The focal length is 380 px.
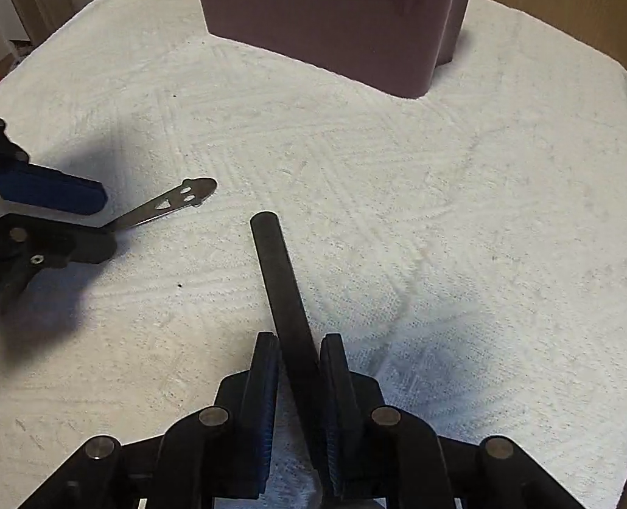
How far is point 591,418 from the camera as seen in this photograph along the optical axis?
0.114 metres

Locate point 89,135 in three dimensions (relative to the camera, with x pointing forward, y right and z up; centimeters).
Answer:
(19.4, -13.8, 7.4)

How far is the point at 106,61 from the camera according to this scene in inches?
9.32

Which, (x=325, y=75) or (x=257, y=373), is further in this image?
(x=325, y=75)

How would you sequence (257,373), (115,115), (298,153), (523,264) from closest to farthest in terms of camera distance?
(257,373)
(523,264)
(298,153)
(115,115)

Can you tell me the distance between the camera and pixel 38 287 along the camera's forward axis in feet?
0.479

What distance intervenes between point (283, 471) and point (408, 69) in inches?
7.90

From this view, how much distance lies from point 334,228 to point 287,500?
0.109 m

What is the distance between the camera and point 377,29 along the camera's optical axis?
0.171 metres

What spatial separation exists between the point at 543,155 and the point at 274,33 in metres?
0.182

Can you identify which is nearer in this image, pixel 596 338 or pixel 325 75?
pixel 596 338

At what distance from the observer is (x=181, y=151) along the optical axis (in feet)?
0.602

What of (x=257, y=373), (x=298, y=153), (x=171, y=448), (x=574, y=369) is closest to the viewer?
(x=171, y=448)

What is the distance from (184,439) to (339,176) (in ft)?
0.441

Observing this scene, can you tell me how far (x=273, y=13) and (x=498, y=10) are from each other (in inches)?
9.35

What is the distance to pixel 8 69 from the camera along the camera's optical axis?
1164 millimetres

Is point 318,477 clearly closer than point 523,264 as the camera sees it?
Yes

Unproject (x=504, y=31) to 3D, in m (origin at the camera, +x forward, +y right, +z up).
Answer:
(0.252, 0.169, 0.192)

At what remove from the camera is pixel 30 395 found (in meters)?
0.121

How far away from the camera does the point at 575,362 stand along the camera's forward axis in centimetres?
12.7

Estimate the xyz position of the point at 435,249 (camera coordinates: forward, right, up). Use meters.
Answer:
(0.153, 0.052, 0.002)

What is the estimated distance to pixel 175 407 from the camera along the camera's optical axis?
0.405 ft

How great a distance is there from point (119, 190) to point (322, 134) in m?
0.109
